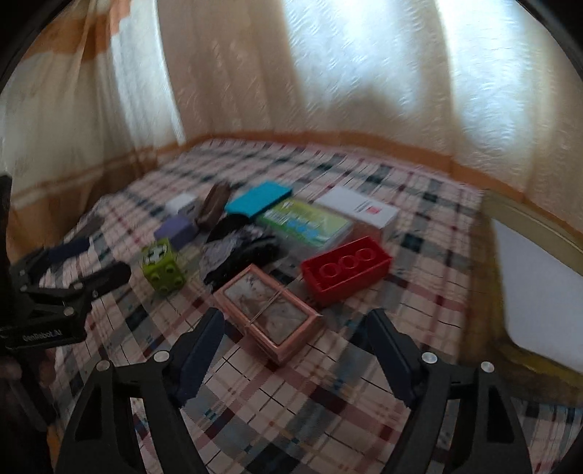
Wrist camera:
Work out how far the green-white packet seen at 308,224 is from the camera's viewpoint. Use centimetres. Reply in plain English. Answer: From the lens, the green-white packet seen at 308,224 is about 18.9 cm away.
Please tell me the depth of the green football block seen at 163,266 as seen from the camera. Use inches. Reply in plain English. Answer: The depth of the green football block seen at 163,266 is 6.5 in.
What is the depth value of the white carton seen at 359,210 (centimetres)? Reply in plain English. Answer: From the lens, the white carton seen at 359,210 is about 19.8 cm away.
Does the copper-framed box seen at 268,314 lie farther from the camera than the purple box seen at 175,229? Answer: no
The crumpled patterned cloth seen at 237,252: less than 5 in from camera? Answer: no
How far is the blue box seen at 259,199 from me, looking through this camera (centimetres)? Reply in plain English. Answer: In camera coordinates, the blue box seen at 259,199 has a depth of 21.9 cm.
